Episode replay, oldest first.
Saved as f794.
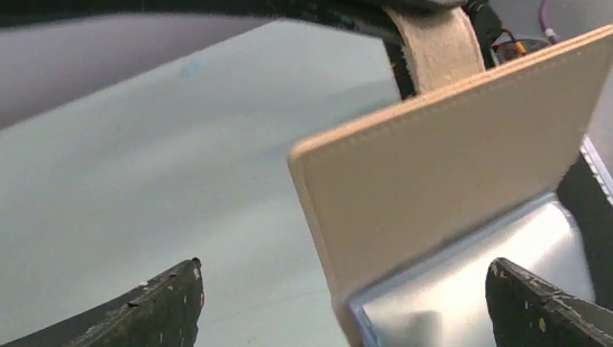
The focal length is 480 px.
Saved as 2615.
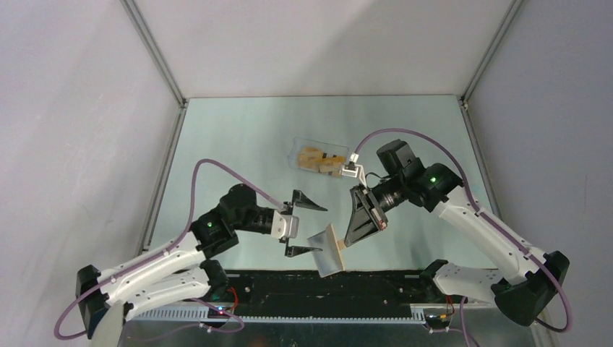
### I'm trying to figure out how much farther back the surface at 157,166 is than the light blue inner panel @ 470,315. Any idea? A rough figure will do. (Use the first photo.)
approximately 45 cm

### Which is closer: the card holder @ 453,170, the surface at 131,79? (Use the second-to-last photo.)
the card holder @ 453,170

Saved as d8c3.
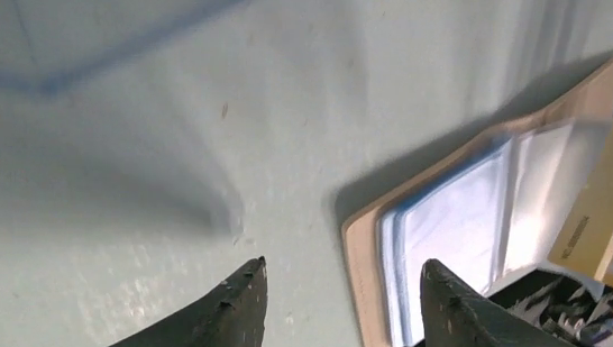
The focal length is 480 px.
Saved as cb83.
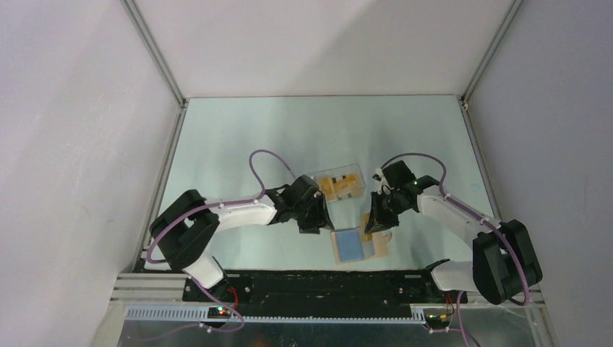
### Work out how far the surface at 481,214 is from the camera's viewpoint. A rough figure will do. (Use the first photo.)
approximately 17 cm

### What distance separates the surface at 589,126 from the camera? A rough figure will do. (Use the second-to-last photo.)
approximately 23 cm

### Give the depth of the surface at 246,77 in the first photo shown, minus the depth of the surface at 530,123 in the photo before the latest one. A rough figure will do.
45 cm

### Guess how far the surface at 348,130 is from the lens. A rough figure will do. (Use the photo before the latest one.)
approximately 16 cm

